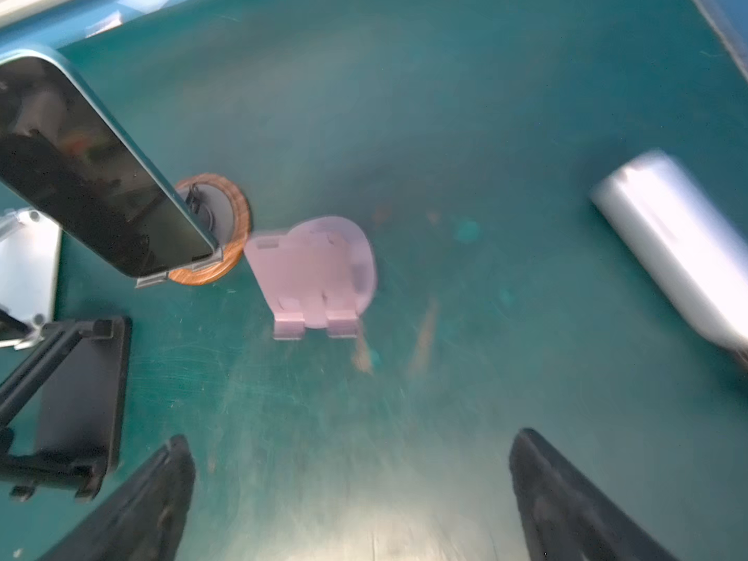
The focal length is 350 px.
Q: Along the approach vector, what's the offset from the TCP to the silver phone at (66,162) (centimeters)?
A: 11.9 cm or so.
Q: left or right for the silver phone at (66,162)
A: I'd say left.
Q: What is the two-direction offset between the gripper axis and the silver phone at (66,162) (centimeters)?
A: It's 13.9 cm left and 4.5 cm up.
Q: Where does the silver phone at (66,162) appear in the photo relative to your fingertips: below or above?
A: In the photo, the silver phone at (66,162) is above the fingertips.
